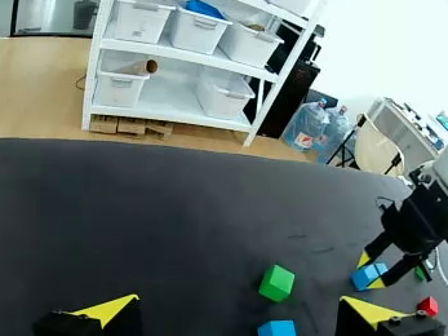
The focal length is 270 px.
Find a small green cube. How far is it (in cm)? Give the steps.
Position in the image: (279, 279)
Edge pixels: (269, 298), (284, 268)
Span in the image = sqrt((284 - 269)^2 + (298 - 268)^2) = 34 px
True span ≈ 4.1 cm
Distance = focal length * true span / span in the image = 270 * 4.1 / 34 = 32.6 cm
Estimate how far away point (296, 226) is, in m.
0.43
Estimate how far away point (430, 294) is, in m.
0.47
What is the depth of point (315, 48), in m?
1.73
